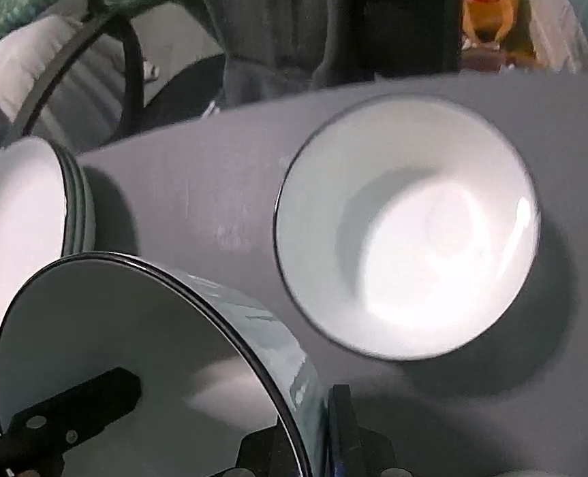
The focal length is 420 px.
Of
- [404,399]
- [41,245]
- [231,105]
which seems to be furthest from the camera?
[231,105]

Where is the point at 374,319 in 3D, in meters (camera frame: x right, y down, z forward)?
(0.037, 0.037, 0.190)

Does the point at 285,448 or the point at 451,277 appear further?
the point at 451,277

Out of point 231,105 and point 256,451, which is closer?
point 256,451

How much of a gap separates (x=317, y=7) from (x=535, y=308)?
0.998 ft

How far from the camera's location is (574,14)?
0.453 m

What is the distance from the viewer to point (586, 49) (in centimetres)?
45.1

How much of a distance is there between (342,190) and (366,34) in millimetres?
227

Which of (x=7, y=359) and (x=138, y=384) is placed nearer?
(x=7, y=359)

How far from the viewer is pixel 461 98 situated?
0.710 feet

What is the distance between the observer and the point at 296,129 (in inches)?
9.72

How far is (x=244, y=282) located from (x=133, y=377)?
10.9 centimetres

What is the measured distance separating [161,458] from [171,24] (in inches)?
56.80

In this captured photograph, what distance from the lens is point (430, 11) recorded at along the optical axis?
9.43 inches

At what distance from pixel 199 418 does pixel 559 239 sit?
0.614ft

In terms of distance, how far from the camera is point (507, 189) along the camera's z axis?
15.5cm

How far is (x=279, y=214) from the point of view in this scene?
17.6cm

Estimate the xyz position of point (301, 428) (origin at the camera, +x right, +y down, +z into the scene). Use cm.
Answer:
(0.1, 4.1, 8.4)

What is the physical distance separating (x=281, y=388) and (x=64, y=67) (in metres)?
0.555

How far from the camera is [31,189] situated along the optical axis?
0.303 meters

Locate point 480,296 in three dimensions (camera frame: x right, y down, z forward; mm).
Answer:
(79, 23, 165)

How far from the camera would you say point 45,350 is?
11.4 centimetres

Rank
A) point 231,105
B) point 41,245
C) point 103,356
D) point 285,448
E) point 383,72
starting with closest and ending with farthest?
1. point 285,448
2. point 103,356
3. point 41,245
4. point 383,72
5. point 231,105
